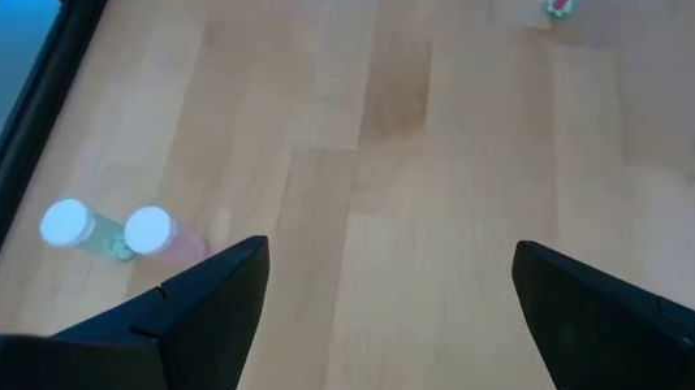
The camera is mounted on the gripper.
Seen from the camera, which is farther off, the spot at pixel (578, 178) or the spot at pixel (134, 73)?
the spot at pixel (134, 73)
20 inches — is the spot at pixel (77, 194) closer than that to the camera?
yes
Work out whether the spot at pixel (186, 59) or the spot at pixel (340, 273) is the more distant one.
the spot at pixel (186, 59)
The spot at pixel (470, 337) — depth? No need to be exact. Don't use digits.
ten inches
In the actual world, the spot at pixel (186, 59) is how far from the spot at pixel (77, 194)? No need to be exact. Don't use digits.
five inches
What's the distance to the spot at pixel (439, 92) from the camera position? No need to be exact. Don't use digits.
thirteen inches
